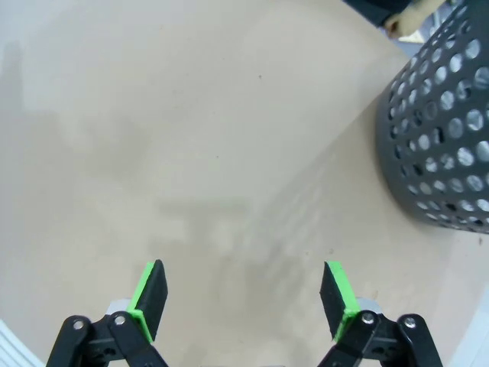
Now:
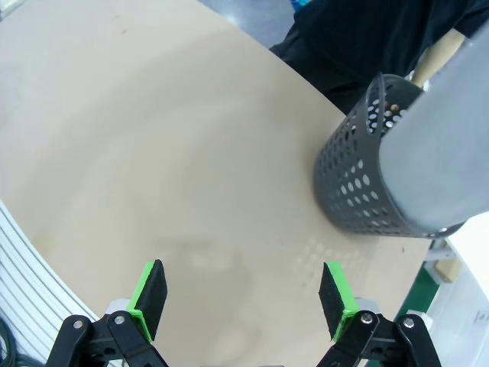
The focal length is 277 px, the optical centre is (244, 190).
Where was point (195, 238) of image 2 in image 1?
[181, 255]
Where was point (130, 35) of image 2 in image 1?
out of view
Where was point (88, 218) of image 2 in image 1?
[15, 227]
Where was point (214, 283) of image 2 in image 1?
[219, 326]
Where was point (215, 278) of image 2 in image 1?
[220, 319]
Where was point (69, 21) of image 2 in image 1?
out of view
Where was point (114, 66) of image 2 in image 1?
[60, 0]
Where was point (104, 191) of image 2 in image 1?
[33, 182]
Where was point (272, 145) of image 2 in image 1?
[306, 87]
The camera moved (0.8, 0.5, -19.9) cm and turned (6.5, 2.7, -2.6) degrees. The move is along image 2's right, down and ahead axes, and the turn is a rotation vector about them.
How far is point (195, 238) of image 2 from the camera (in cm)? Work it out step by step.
Match in image 1: (181, 255)
Lens distortion: small
Corrected for the turn = (181, 255) rotated by (-6.5, -2.7, 2.6) degrees = (161, 287)
Shift in y = 287 − 238 = 49 px
Pixels from centre = 287 − 190 = 97 px
Depth = (focal length × move down − pixels from centre × move ahead) / shift = (277 × 0.5 − 97 × (-19.9)) / 49 = (138.5 − (-1930.3)) / 49 = 2068.8 / 49 = 42.2 cm
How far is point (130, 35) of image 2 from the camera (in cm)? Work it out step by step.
Match in image 1: out of view, so can't triangulate
Depth ≈ 47.9 cm
